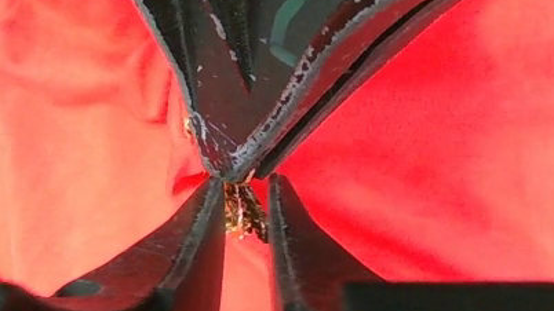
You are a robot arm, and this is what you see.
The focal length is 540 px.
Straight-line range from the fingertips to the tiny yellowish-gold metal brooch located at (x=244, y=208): 8 mm.
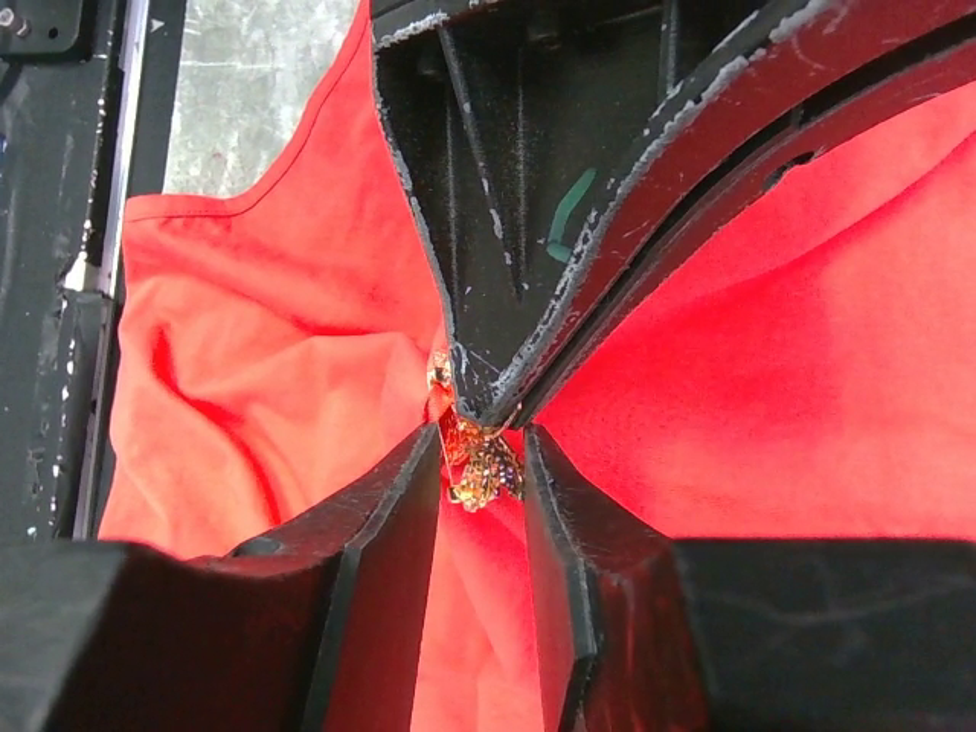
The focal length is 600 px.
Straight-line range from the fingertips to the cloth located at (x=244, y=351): 166 mm.
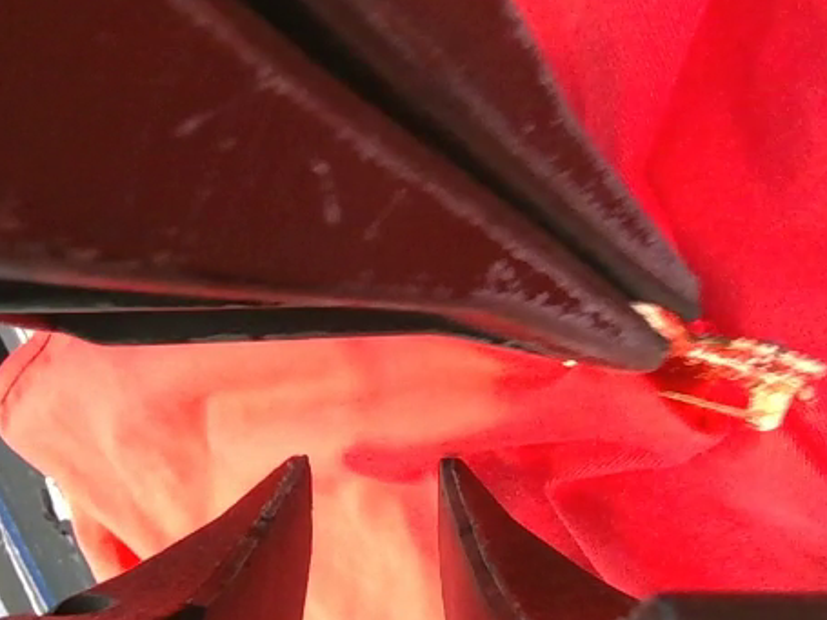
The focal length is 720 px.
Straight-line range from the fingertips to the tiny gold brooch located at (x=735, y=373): 76 mm.
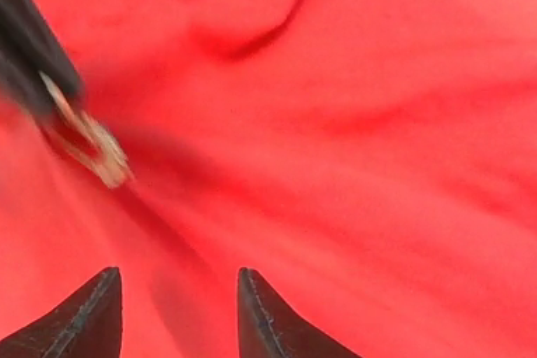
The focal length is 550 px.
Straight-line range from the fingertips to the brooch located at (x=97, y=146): 42 mm.
